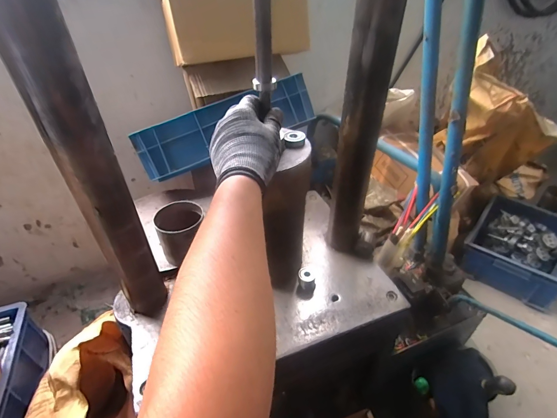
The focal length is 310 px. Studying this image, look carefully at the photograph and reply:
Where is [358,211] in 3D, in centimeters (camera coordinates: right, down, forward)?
(15.4, 0.5, 59.7)

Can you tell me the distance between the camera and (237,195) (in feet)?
1.003

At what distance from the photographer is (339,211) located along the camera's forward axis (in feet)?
1.955

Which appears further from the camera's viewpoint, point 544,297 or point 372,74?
point 544,297

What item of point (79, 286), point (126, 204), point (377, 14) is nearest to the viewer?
point (377, 14)

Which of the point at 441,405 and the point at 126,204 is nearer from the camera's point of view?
the point at 126,204

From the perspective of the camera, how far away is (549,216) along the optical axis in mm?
1203

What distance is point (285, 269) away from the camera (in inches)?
21.90

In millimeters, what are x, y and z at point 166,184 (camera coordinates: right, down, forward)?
(-400, -88, 1100)

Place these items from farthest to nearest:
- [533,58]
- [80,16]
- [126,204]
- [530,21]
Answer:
[533,58] > [530,21] > [80,16] > [126,204]

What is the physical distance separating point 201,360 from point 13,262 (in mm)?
1201

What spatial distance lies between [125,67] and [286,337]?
0.795 metres

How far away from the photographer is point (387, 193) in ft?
2.873

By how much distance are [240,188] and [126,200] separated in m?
0.206

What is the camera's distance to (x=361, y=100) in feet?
1.506

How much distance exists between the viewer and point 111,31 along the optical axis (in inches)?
30.45

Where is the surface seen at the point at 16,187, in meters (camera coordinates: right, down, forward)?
(-0.747, -0.061, 0.882)

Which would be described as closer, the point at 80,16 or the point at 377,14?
the point at 377,14

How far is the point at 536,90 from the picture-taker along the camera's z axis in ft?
5.124

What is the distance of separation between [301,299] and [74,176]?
1.295 feet

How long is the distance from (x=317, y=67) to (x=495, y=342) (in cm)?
100.9

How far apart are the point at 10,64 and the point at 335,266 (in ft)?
1.791

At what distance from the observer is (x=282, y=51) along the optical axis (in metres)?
0.789
